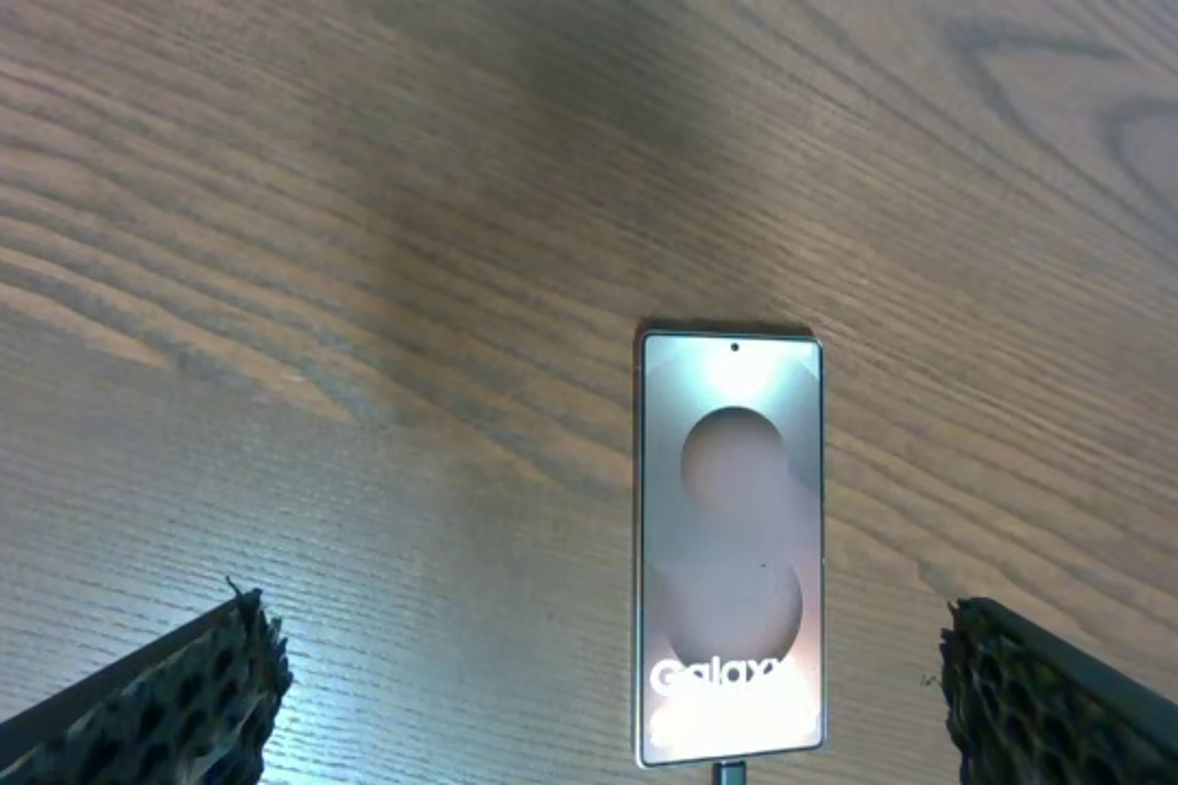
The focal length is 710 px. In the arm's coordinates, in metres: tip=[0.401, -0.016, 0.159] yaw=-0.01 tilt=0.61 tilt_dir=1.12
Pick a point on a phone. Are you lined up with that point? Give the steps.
Phone: pixel (729, 384)
Going straight down, the gripper lands at: (458, 527)
Error right in the image ≈ 0.099 m
Error up in the image ≈ 0.054 m
Image right, in the arm's axes = (cos(yaw), sin(yaw)) = (cos(-0.01), sin(-0.01)) = (1.000, -0.010)
Image up, in the arm's axes = (-sin(yaw), cos(yaw)) = (0.010, 1.000)
Move = error right × image right + error up × image up = 0.099 × (1.000, -0.010) + 0.054 × (0.010, 1.000) = (0.100, 0.053) m
New position = tip + move = (0.401, -0.016) + (0.100, 0.053) = (0.501, 0.037) m
Length of the move = √(0.100² + 0.053²) = 0.113 m
Lined up (within 0.02 m)? 0.113 ≥ 0.02, so no
